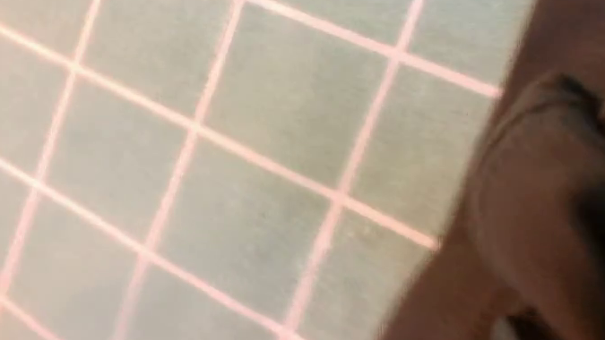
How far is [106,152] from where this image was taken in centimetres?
24.3

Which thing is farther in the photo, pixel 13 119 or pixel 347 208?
pixel 13 119

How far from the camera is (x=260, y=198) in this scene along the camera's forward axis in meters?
0.220

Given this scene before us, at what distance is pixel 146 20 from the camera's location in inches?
9.38

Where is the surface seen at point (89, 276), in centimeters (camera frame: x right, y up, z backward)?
(-6.4, -3.2, -24.4)

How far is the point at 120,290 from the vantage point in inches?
9.41

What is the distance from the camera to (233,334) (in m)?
0.222

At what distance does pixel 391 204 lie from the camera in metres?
0.204

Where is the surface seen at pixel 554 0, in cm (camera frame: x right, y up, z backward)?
(5.7, 3.9, -18.7)

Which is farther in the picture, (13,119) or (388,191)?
(13,119)

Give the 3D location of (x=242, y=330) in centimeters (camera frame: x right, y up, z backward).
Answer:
(-1.6, -4.4, -22.1)

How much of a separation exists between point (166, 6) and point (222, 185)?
5.6cm

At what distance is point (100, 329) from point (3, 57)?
9.4cm

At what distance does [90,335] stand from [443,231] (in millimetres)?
113

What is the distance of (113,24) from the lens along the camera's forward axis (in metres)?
0.244

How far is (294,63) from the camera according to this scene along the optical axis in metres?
0.217

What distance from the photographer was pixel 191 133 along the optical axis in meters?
0.231

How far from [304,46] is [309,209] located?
44mm

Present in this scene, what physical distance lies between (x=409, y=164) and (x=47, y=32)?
12.6 cm

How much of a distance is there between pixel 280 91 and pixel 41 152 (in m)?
0.085
